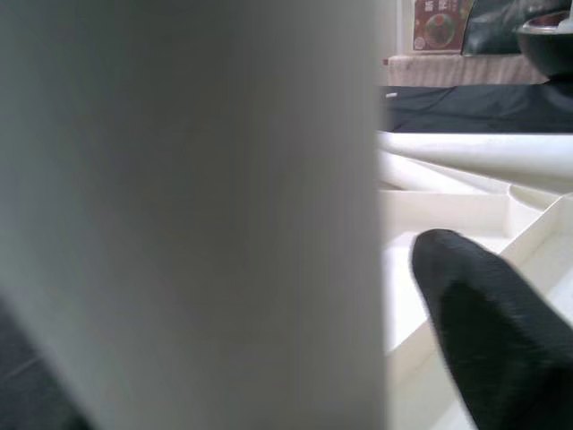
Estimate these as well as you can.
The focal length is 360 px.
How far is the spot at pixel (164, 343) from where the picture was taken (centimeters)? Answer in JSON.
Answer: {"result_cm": 6.9}
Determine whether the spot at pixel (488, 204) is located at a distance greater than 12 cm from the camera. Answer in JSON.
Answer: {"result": true}
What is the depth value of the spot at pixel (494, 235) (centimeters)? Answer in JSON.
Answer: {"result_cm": 27.3}
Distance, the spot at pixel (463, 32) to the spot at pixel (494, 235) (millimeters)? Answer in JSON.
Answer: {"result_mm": 861}
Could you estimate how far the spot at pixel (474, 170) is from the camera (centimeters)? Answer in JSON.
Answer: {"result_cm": 32.7}
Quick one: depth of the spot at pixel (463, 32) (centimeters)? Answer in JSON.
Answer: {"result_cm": 92.9}
